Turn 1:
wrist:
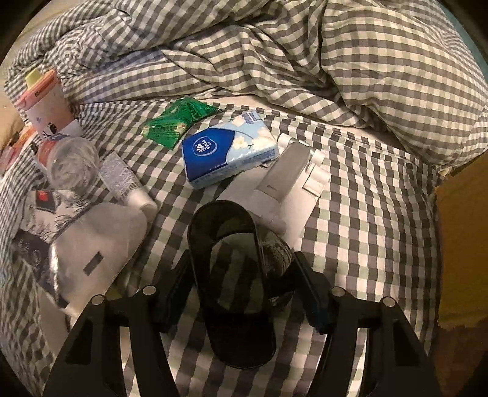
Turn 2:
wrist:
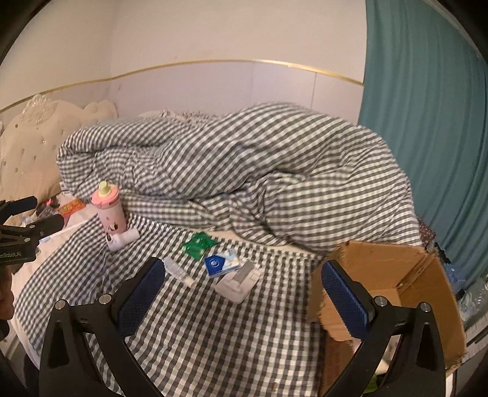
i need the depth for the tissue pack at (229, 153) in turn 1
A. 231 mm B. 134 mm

B

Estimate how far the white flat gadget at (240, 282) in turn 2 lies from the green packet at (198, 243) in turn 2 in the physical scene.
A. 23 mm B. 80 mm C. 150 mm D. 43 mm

C

